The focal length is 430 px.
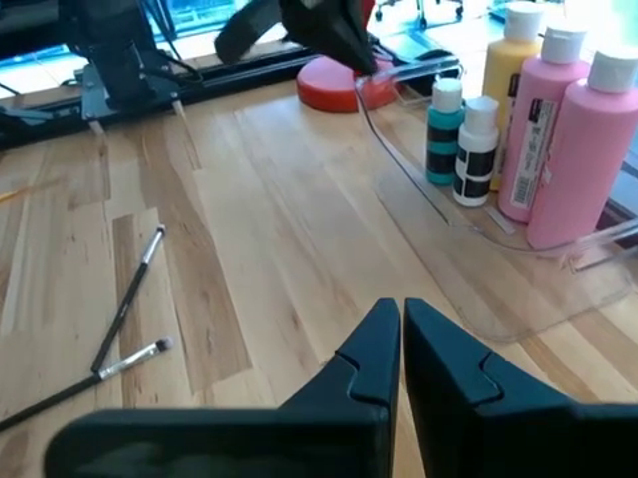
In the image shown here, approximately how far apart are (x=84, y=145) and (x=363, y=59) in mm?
407

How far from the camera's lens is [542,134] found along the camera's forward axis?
0.319m

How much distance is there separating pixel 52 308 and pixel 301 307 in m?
0.210

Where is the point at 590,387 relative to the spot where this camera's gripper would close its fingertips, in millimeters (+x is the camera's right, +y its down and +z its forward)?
(158, 79, 156)

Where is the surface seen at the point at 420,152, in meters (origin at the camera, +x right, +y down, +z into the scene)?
(0.118, -0.100, 0.484)

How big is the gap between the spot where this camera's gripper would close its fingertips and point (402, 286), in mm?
244

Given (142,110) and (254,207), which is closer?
(254,207)

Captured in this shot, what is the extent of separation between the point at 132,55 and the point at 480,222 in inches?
19.34

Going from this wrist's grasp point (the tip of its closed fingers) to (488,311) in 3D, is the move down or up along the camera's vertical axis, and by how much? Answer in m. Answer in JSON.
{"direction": "down", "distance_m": 0.037}

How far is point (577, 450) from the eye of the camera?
3.2cm

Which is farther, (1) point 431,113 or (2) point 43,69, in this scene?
(2) point 43,69

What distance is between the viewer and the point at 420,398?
80 mm

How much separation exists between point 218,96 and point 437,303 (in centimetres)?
47.3

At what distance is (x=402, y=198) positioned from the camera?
42.7 cm

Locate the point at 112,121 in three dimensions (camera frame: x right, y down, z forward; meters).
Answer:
(-0.276, -0.158, 0.604)

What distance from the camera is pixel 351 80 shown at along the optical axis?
57.3 cm

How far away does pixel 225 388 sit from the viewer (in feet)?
0.989

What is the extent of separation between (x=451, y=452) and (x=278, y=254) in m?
0.333

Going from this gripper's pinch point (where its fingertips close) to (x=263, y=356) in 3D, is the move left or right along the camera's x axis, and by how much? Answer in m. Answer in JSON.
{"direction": "left", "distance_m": 0.061}

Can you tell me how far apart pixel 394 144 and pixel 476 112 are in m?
0.161

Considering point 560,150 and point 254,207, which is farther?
point 254,207

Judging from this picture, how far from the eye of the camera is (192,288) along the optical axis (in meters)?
0.373

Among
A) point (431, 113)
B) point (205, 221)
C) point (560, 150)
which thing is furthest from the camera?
point (205, 221)

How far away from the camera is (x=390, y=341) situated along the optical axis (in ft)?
0.247

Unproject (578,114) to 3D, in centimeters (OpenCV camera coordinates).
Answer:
(17.4, -8.3, 26.8)

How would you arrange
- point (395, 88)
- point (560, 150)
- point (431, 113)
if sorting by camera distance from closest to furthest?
point (560, 150)
point (431, 113)
point (395, 88)

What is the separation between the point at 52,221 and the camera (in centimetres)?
46.7
